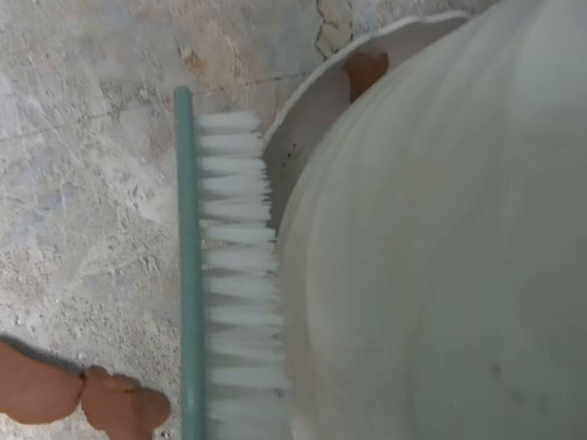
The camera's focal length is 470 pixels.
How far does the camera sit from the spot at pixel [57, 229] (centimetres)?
14.6
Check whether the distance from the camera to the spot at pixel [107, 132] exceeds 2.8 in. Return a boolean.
True
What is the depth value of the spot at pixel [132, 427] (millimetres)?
162
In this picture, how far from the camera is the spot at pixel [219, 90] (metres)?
0.169
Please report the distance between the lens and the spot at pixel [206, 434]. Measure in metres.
0.084
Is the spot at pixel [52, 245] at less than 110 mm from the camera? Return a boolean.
False
